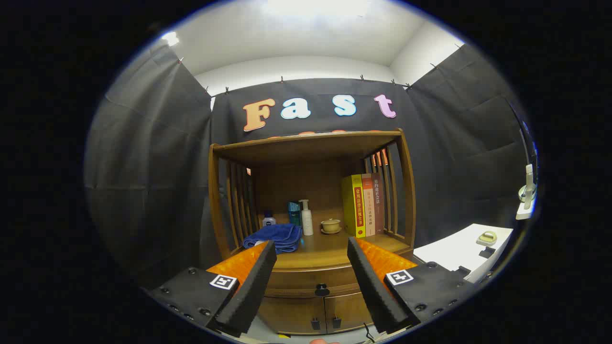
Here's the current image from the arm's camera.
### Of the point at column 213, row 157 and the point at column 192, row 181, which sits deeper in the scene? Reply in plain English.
The point at column 192, row 181 is further away.

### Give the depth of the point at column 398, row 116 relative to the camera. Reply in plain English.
Looks like 47.2 inches.

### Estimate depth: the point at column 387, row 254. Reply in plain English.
Depth: 3.6 inches.

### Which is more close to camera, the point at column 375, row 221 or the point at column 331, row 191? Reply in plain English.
The point at column 375, row 221, it seems.

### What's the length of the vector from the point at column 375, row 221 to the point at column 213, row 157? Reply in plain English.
That's roughly 24.4 inches.

